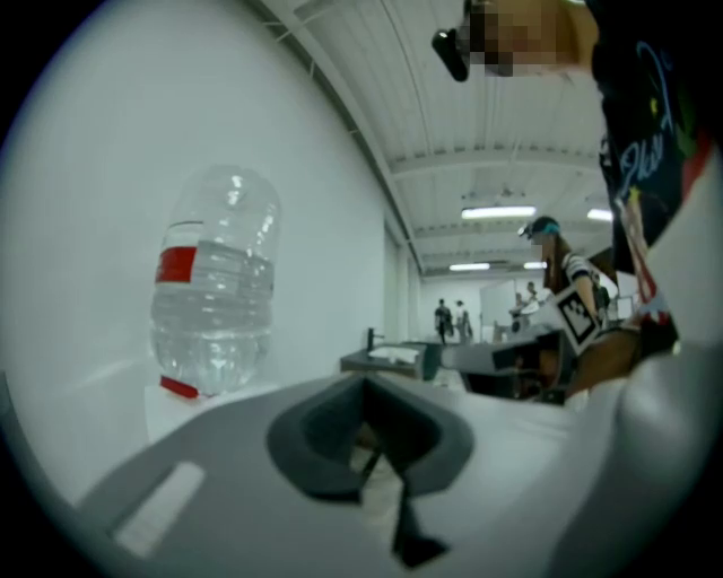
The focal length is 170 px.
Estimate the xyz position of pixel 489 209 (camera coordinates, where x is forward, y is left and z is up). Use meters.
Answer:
(2.090, -1.918, 1.195)

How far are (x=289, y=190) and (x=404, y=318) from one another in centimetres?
329.0

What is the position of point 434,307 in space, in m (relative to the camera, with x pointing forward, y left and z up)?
(4.914, -2.169, -0.589)

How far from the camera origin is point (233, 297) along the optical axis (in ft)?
0.824

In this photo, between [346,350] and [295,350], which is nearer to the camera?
[295,350]

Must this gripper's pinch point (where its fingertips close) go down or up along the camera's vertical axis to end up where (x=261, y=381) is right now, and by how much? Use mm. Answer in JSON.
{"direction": "down", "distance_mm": 301}

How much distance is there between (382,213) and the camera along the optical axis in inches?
82.87

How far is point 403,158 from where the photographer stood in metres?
1.759

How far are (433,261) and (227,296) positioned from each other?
5.189 metres

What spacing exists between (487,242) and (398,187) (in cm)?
304.9

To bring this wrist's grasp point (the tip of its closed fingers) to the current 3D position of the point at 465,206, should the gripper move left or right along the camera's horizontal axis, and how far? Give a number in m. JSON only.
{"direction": "right", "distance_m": 1.796}

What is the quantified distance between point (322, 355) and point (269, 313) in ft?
2.095

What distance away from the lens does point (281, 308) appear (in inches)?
26.51

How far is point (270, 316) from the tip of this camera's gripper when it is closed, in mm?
322

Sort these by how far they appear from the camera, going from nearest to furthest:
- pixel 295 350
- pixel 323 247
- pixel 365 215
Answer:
pixel 295 350, pixel 323 247, pixel 365 215

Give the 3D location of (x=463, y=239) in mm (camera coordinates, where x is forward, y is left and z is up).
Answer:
(3732, -2470, 1186)

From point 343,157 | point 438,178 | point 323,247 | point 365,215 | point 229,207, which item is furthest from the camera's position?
point 438,178

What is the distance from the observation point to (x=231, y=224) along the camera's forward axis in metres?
0.248

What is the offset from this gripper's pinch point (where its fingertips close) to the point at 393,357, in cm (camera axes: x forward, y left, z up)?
(86.8, -17.9, -36.5)

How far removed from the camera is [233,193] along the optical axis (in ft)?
0.818

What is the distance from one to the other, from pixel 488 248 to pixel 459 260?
0.907 meters

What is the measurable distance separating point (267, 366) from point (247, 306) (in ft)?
1.436

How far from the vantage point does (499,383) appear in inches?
5.75

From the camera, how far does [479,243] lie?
3.829 metres

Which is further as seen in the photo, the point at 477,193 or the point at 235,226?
the point at 477,193

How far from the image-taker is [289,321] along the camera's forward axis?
70.8 cm

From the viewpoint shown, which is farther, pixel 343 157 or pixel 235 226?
pixel 343 157
